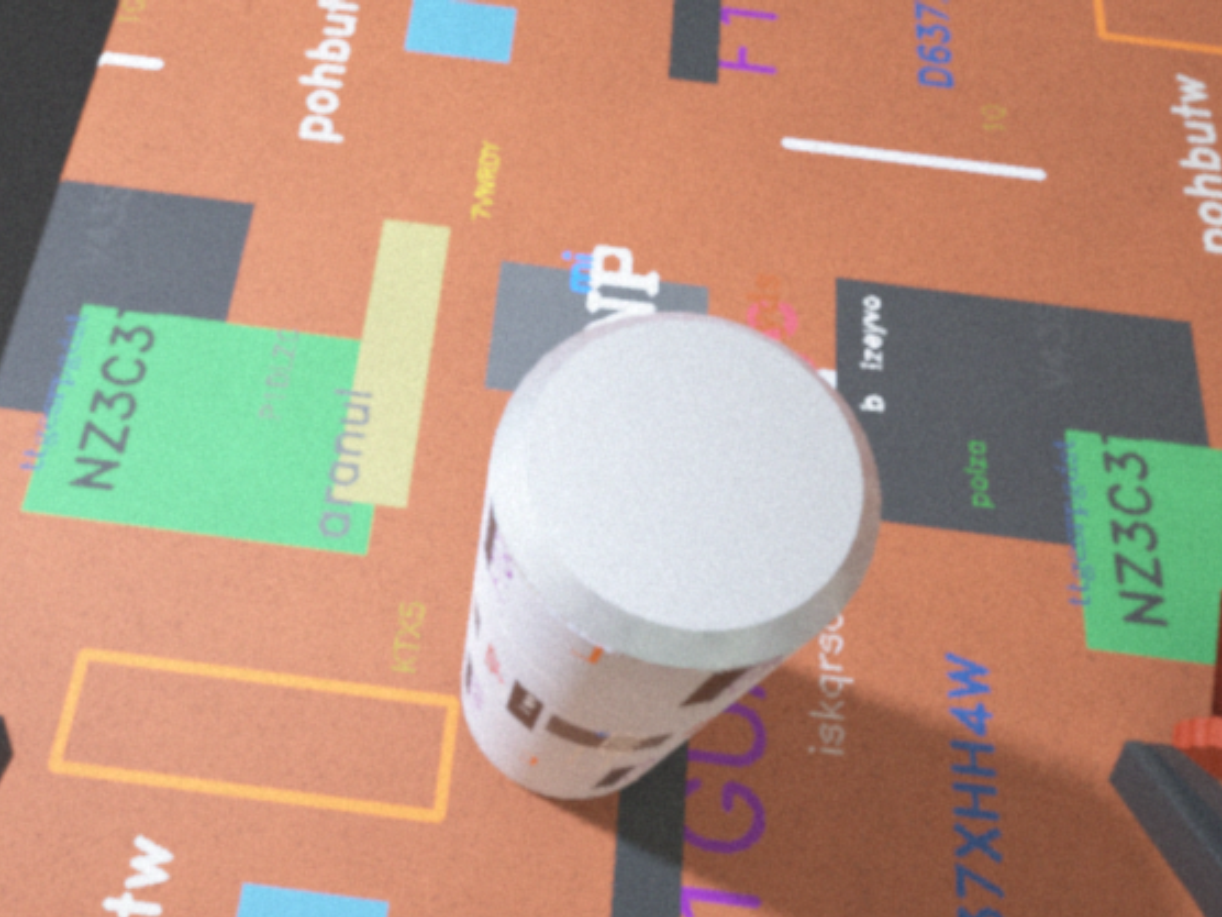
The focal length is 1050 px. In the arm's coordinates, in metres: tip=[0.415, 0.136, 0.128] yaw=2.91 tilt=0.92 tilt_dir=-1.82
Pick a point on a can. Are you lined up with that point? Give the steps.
Can: pixel (656, 544)
Going straight down, the gripper lands at: (479, 869)
Offset right in the image: about 0.016 m
Offset up in the image: about 0.032 m
Image right, in the arm's axes = (cos(yaw), sin(yaw)) = (cos(2.91), sin(2.91)) = (-0.973, 0.230)
Image up, in the arm's axes = (-sin(yaw), cos(yaw)) = (-0.230, -0.973)
Move = offset right * image right + offset up * image up = 0.016 * (-0.973, 0.230) + 0.032 * (-0.230, -0.973) = (-0.023, -0.027) m
Target = tip + move = (0.415, 0.136) + (-0.023, -0.027) = (0.392, 0.109) m
Length of the move = sqrt((-0.023)^2 + (-0.027)^2) = 0.035 m
Lined up (within 0.02 m)? 0.035 >= 0.02, so no
